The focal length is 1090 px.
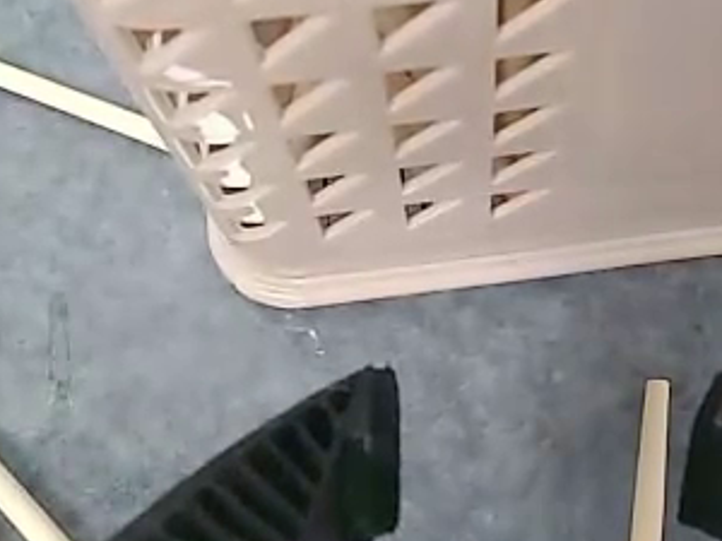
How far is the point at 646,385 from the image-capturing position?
0.701ft

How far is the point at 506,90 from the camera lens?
155 millimetres

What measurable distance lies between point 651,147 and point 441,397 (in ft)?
0.238

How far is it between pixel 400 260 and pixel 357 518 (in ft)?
0.322

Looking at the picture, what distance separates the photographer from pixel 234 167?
17.2 cm

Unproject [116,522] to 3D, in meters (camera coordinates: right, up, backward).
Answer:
(-0.048, -0.050, -0.226)

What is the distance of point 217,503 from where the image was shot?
108mm

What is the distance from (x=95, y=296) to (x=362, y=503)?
136 mm

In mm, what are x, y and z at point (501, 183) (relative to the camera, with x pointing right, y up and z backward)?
(24, 15, -185)

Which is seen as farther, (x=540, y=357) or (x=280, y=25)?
(x=540, y=357)

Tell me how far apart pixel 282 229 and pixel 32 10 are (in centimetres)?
11.6

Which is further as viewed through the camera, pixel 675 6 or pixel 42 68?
pixel 42 68

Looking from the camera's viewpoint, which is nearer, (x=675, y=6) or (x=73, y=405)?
(x=675, y=6)

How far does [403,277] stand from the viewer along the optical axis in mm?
220

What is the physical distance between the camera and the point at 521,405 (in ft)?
0.720

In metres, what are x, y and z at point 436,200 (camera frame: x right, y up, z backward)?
(0.013, 0.012, -0.189)

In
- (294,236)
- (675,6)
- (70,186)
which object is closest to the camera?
(675,6)

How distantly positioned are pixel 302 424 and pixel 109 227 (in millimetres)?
138

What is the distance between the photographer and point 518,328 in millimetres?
224

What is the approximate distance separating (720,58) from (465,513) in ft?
0.345

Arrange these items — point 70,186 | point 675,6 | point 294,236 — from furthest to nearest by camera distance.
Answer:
point 70,186 → point 294,236 → point 675,6

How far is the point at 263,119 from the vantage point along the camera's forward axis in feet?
0.518

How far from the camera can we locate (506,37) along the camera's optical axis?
0.142 metres
